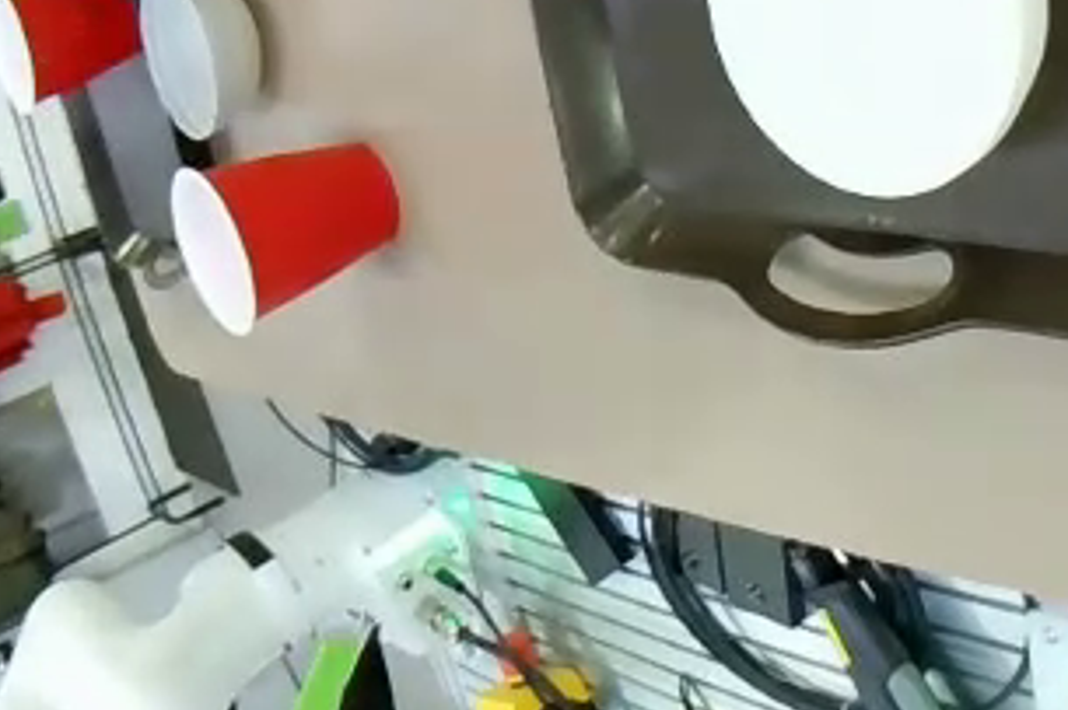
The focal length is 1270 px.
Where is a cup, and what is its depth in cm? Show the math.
Pixel: (267, 229)
Edge pixels: (248, 161), (325, 282)
Apparent span = √((325 - 248)² + (282 - 161)²) = 143 px
True span ≈ 8.0 cm
Depth = focal length · true span / apparent span = 1270 · 8.0 / 143 = 71.0 cm
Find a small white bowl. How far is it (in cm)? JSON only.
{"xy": [204, 54], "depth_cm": 73.3}
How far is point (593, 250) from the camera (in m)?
0.595
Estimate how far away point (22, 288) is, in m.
4.259
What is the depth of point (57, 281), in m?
4.374
